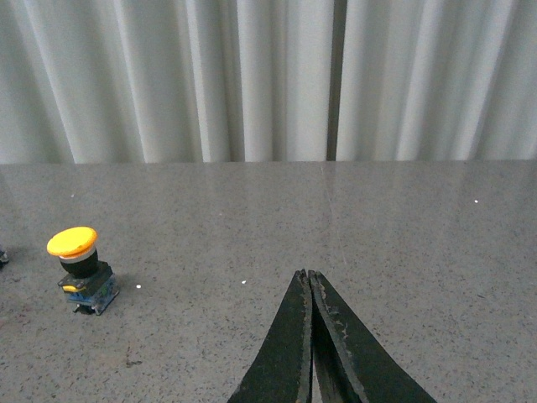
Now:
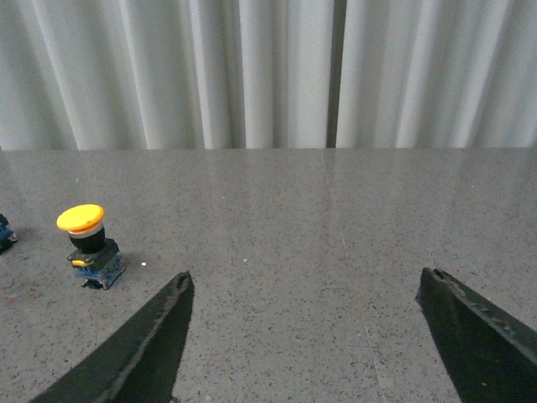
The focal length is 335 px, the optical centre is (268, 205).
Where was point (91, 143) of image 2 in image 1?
[87, 156]
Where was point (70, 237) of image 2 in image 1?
[61, 261]
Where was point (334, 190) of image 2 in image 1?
[335, 205]
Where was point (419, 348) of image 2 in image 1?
[426, 380]
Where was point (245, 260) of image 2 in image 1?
[243, 282]
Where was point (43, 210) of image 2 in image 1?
[36, 227]
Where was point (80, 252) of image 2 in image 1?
[72, 277]
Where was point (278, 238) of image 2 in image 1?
[278, 257]
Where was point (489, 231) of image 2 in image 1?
[495, 249]
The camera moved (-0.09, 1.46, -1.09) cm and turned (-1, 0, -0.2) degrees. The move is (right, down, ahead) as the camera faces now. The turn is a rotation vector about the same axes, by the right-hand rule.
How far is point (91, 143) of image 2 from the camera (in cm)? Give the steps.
In image 1: (87, 156)
Lens distortion: small
Without the rotation = (87, 156) rotated by (1, 0, 0.2) degrees = (87, 149)
Parallax in y = 149 - 143 = 6 px, too small to triangulate
Depth by eye ~ 67.8 cm
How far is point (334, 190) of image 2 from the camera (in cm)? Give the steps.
In image 1: (335, 205)
Lens distortion: small
Without the rotation = (335, 205) rotated by (1, 0, 0.2) degrees = (335, 199)
Parallax in y = 199 - 190 = 9 px, too small to triangulate
Depth by eye ~ 49.3 cm
